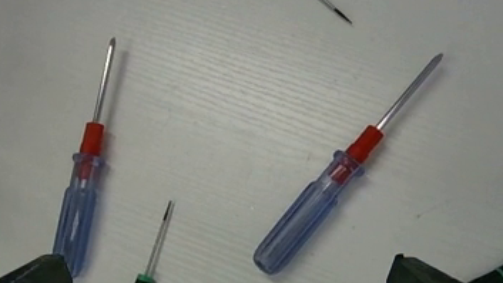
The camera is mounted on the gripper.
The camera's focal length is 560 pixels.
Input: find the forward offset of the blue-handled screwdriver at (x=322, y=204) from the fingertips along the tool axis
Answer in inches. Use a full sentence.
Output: The blue-handled screwdriver at (x=322, y=204) lies ahead of the gripper tips, along the gripper axis, by 4.6 in.
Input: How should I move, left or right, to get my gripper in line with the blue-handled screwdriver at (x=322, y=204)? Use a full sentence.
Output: Aligning the TCP with the blue-handled screwdriver at (x=322, y=204) requires a shift to the right.
